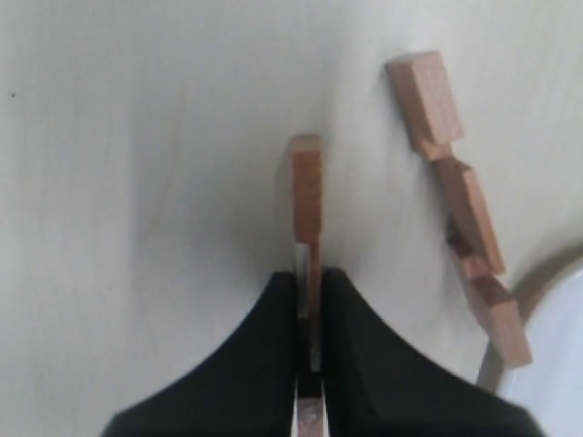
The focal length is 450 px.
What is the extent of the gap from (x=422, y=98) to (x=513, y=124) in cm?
3.9

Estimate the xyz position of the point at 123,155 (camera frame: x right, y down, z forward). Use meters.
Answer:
(-0.043, -0.012, 0.116)

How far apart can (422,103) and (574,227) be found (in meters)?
0.066

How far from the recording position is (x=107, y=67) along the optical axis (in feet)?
0.359

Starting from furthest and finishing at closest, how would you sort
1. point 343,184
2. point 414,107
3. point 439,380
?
point 343,184 > point 414,107 > point 439,380

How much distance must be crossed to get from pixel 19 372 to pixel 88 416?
0.081 ft

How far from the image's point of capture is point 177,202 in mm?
120

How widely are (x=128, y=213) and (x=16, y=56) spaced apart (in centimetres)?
4.6

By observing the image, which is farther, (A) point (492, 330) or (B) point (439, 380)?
(A) point (492, 330)

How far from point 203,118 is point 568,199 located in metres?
0.099

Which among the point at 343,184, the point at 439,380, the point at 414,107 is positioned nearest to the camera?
the point at 439,380

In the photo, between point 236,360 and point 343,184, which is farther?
point 343,184

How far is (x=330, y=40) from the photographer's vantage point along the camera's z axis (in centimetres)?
10.8

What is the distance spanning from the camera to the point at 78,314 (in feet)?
0.427

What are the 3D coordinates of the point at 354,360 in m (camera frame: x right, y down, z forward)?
(0.010, 0.026, 0.073)

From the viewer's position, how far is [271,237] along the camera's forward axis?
0.405 ft

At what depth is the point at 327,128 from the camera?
11.5 cm

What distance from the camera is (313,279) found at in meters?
0.107

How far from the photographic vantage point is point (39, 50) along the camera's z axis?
10.8 centimetres

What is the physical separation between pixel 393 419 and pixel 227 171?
78 mm

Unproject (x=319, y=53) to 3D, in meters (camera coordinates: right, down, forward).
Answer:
(0.007, -0.036, 0.109)

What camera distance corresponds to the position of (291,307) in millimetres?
96
